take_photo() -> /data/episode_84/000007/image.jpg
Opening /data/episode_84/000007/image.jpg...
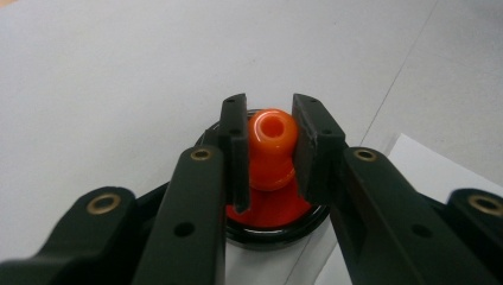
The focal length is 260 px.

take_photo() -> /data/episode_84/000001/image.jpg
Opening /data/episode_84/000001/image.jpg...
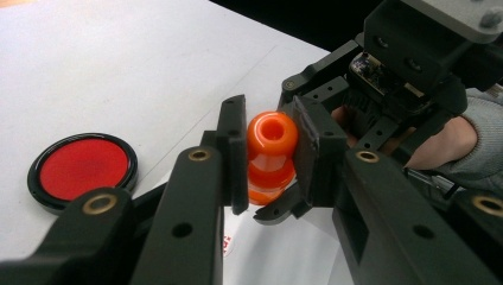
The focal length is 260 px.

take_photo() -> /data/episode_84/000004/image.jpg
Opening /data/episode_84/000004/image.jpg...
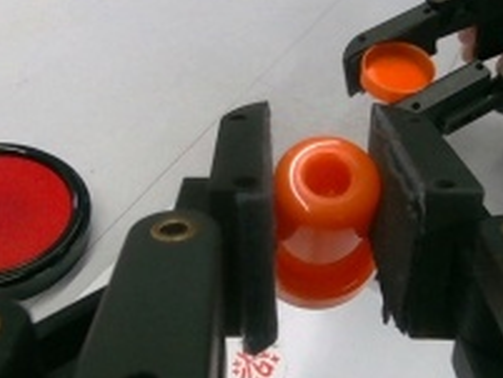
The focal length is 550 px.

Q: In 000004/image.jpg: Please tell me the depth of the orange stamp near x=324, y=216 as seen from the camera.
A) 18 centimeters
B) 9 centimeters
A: B
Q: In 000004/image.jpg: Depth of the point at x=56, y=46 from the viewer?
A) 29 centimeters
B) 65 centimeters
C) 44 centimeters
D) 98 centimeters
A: A
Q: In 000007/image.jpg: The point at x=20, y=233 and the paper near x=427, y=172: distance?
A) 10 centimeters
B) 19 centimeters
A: B
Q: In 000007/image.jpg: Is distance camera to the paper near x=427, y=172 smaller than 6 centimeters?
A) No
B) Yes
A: A
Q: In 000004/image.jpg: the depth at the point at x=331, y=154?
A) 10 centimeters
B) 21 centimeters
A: A
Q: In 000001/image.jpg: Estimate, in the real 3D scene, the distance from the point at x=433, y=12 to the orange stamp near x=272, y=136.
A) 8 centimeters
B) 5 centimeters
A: A
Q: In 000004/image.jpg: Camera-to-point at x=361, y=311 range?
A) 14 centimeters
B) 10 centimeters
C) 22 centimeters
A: C
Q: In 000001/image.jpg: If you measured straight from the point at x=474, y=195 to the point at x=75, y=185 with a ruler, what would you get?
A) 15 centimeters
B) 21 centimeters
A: B
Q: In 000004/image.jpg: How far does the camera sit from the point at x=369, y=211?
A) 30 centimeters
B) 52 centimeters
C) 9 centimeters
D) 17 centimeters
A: C
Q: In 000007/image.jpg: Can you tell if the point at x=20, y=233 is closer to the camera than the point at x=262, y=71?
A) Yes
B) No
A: A
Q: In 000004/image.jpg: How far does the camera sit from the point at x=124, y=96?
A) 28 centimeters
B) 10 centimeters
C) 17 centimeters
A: A
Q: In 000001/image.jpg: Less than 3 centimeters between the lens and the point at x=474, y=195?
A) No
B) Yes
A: A
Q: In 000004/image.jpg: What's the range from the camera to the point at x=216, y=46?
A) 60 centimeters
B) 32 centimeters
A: B
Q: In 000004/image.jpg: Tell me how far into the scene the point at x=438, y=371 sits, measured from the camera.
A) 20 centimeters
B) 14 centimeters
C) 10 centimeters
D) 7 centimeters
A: A
